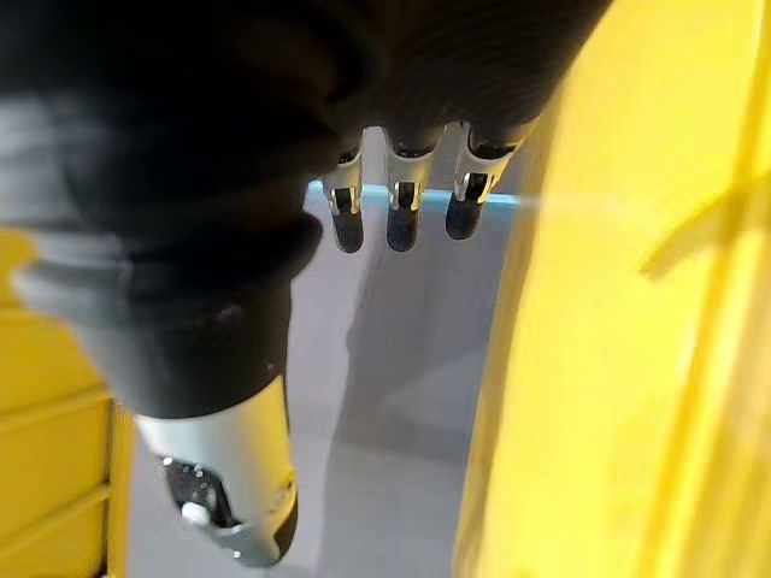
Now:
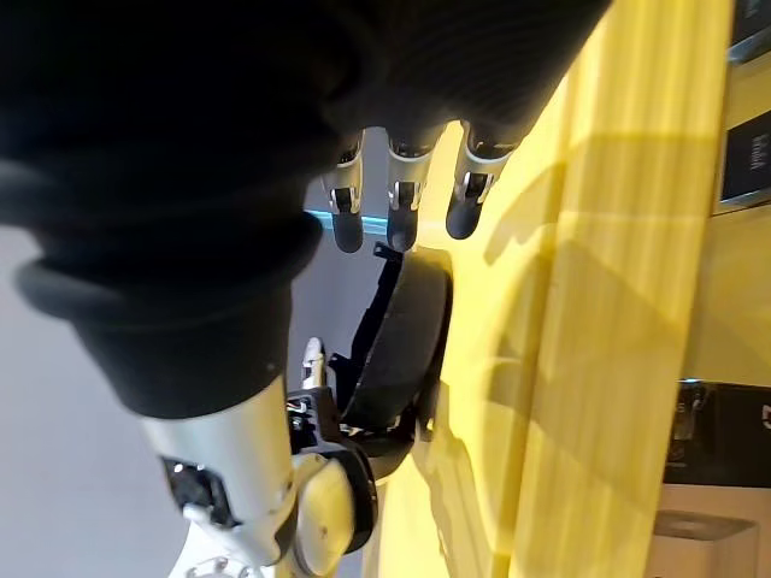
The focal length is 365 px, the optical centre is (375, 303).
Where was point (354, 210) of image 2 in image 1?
on the gripper
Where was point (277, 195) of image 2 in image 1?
on the gripper
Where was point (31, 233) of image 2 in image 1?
on the gripper
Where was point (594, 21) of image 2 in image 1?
on the gripper
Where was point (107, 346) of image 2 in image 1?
on the gripper
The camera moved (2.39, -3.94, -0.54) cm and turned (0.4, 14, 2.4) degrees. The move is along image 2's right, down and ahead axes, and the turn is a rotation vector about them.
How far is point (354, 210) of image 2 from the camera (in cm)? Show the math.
In image 1: it moves with the camera, so can't triangulate
Estimated depth ≈ 17.4 cm
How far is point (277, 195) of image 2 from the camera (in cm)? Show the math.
In image 1: it moves with the camera, so can't triangulate
Estimated depth ≈ 6.1 cm
